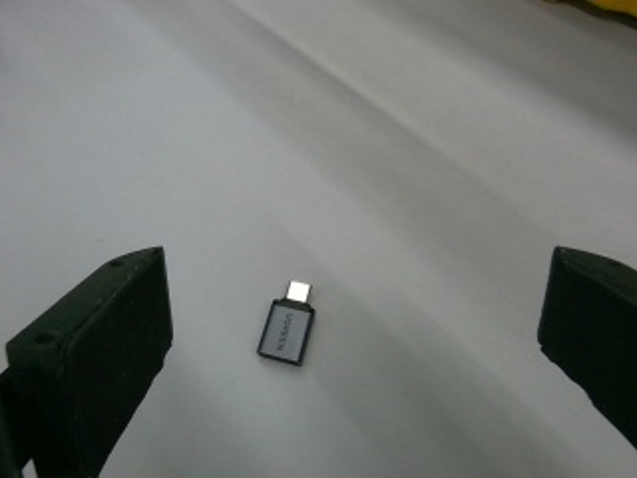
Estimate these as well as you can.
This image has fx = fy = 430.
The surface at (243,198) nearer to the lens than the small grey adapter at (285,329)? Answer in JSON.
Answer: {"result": false}
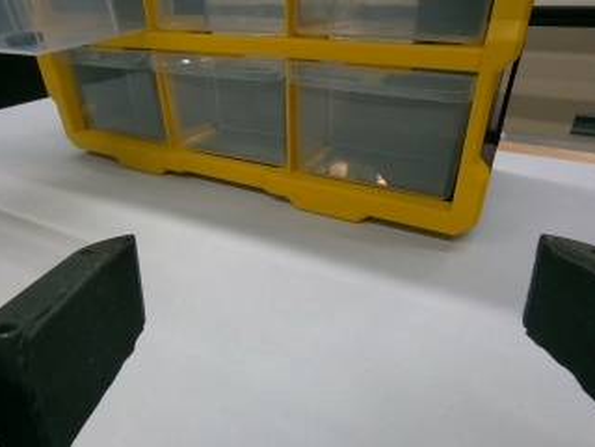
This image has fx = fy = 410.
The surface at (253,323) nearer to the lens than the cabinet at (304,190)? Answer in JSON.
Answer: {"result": true}
